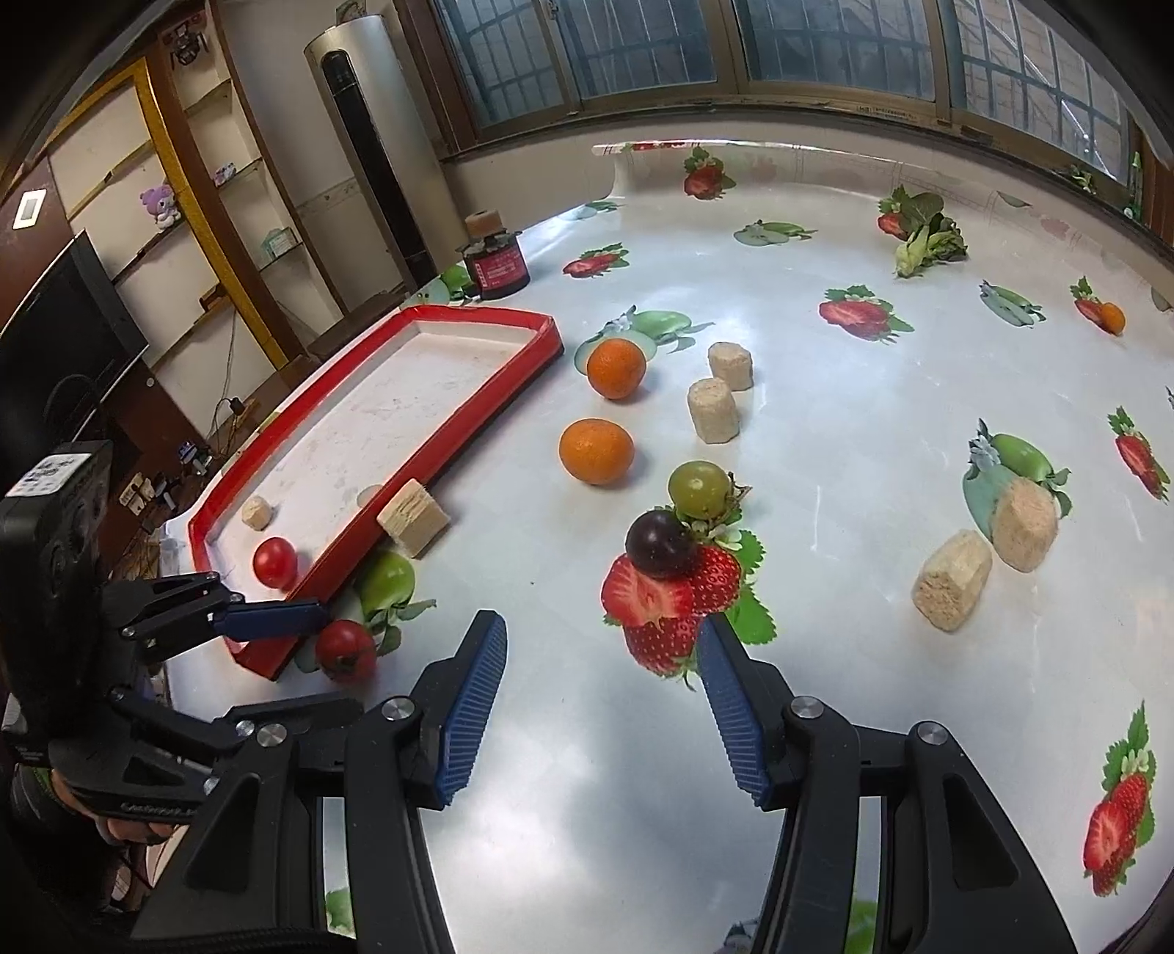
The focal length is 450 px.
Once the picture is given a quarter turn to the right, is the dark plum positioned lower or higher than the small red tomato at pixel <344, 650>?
lower
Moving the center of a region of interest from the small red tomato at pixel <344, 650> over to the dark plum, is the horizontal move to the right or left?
right
